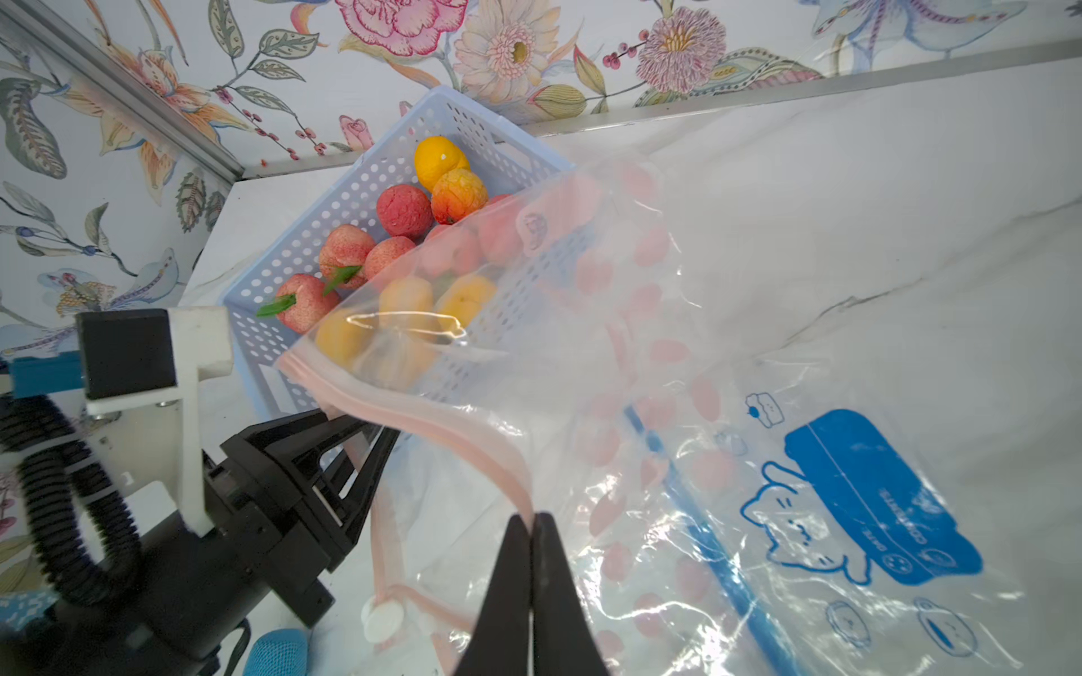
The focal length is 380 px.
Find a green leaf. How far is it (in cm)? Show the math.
Position in the image: (272, 69)
Endpoints: (252, 68), (294, 70)
Size in pixels = √((294 - 252)² + (70 - 68)²) = 42 px
Actual size ≈ 5.6 cm
Distance = focal length × actual size / size in pixels = 380 × 5.6 / 42 = 50.7 cm
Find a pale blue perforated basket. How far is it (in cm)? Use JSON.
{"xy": [513, 163], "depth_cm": 39.1}
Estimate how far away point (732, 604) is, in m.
0.248
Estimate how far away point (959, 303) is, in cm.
28.7
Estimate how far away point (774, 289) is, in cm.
32.8
